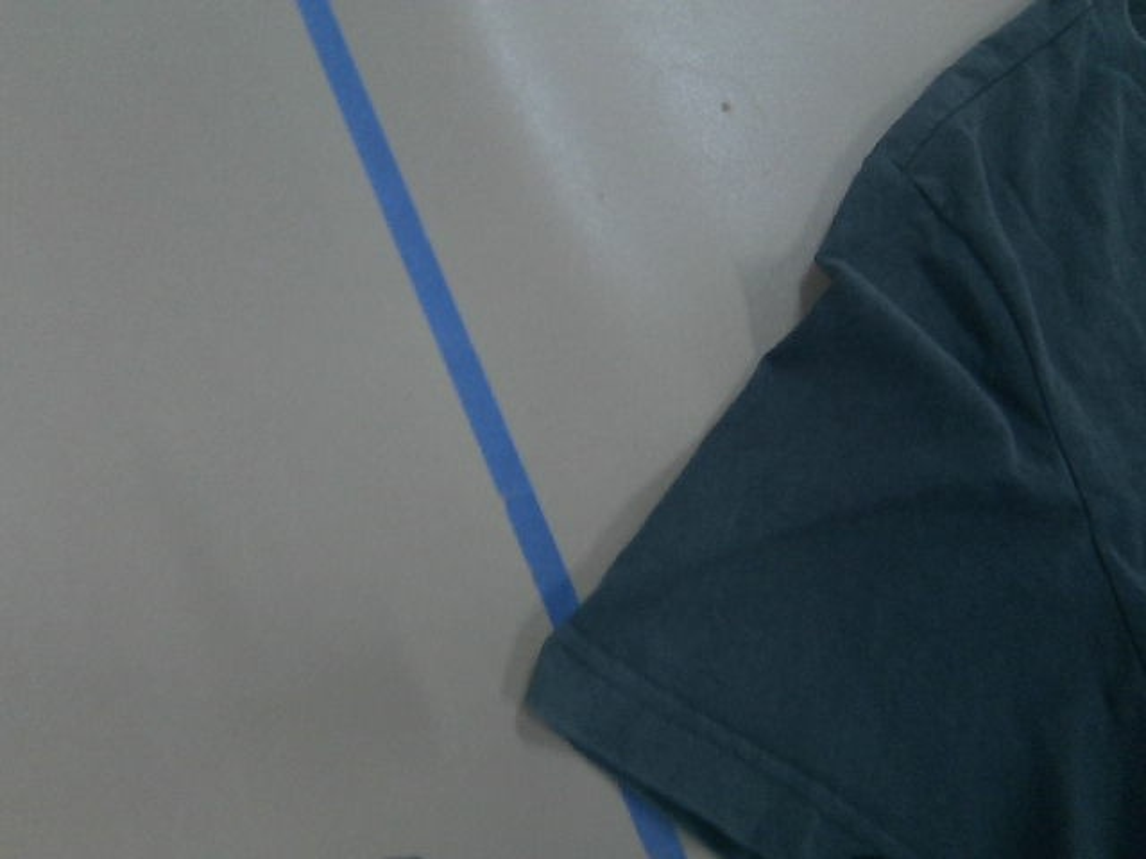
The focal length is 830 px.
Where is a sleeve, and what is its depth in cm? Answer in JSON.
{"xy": [817, 661], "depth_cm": 24.8}
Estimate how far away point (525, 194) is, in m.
0.269
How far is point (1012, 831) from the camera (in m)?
0.248
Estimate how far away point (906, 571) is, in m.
0.260
